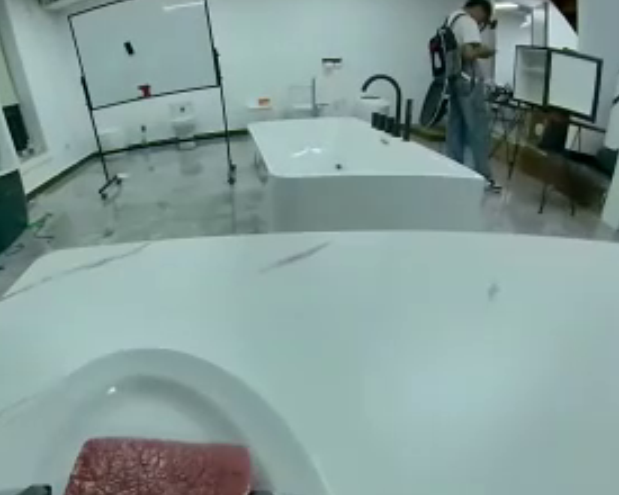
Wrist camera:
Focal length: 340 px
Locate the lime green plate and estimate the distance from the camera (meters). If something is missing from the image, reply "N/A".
N/A
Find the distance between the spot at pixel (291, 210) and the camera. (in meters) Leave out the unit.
1.28
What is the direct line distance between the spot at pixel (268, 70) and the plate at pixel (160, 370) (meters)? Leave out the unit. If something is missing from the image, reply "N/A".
5.59
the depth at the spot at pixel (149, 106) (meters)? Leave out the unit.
4.44
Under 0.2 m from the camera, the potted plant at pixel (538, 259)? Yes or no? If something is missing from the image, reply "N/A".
N/A
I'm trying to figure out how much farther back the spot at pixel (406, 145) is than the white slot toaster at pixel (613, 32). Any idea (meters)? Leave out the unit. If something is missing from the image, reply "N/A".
N/A
